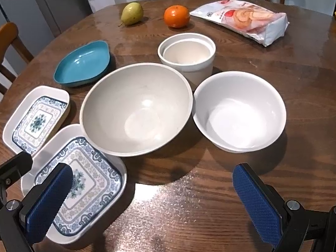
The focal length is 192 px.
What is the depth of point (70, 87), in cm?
36.7
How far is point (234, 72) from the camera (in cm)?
23.5
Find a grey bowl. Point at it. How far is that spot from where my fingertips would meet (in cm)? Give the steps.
Where the fingertips would meet: pixel (155, 161), depth ≈ 12.9 cm
Grey bowl: pixel (136, 106), depth ≈ 28.2 cm
Forward = object depth - fingertip depth = 28.2 - 12.9 = 15.3 cm
Right of the fingertips ≈ -2.6 cm
Down from the fingertips ≈ -3.9 cm
Total distance = √(forward² + right² + down²) = √(15.3² + (-2.6)² + (-3.9)²) = 16.0 cm
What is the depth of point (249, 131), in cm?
22.8
